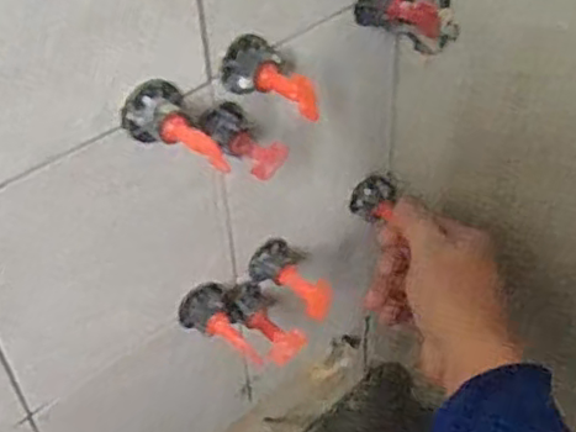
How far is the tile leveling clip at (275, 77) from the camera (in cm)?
39.2
